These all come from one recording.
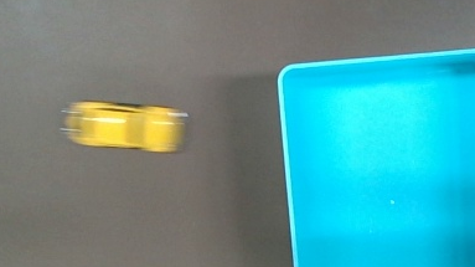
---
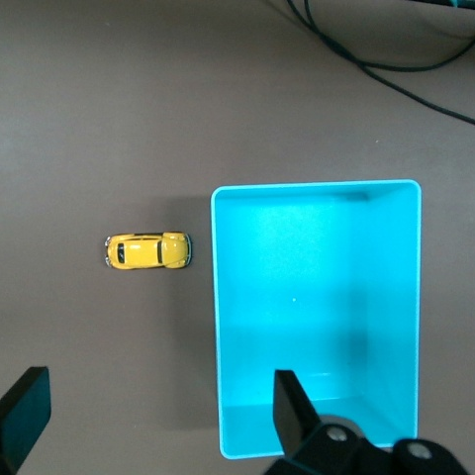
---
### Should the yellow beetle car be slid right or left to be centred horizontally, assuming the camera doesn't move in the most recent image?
Right.

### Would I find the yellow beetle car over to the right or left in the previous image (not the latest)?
Left.

